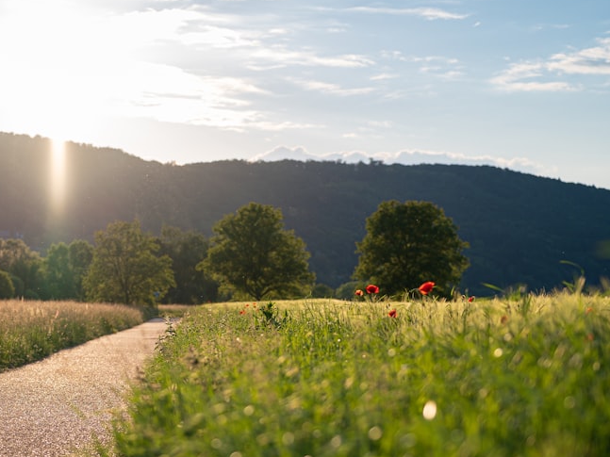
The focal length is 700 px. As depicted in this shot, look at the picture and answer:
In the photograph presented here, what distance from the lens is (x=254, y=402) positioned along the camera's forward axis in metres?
3.50

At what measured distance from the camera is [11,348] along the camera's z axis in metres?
13.9

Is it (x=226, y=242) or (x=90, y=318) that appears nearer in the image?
(x=90, y=318)

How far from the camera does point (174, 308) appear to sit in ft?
185

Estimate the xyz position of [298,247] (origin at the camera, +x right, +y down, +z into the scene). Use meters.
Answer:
(-0.57, 1.51, 55.46)

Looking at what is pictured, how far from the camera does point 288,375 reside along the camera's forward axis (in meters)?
4.05

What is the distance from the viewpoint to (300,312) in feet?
30.3

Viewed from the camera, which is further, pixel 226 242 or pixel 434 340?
pixel 226 242

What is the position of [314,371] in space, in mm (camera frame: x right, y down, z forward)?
(54, 868, 4226)

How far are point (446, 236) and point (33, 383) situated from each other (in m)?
39.3

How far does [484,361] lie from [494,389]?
1.89ft

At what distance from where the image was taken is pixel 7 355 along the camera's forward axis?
13.3m

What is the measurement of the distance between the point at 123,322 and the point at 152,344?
1339 cm

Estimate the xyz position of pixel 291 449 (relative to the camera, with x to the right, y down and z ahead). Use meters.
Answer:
(-0.06, 0.91, 2.86)

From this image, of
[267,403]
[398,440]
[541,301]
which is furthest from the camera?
[541,301]

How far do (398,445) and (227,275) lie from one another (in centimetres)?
5179

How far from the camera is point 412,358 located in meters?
4.39

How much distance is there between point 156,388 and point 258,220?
49.2 meters

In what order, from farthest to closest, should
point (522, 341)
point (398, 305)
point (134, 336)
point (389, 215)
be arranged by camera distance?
point (389, 215)
point (134, 336)
point (398, 305)
point (522, 341)

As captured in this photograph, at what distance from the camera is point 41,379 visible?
1131 cm

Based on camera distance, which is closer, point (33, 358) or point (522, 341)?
point (522, 341)

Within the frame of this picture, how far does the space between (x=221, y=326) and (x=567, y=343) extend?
6.04 m

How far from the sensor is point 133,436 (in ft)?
13.9
